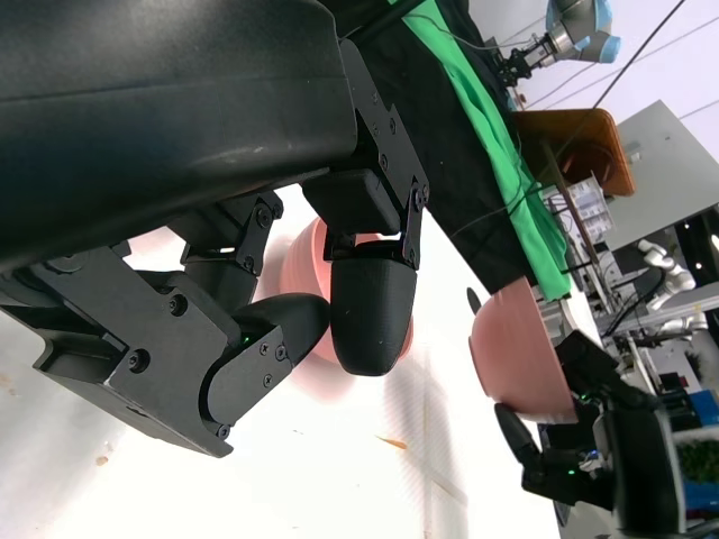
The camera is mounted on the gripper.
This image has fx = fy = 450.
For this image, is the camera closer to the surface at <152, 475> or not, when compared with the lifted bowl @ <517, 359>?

Yes

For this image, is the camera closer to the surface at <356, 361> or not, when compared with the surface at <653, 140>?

Yes

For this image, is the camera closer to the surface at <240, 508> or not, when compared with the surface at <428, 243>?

Yes

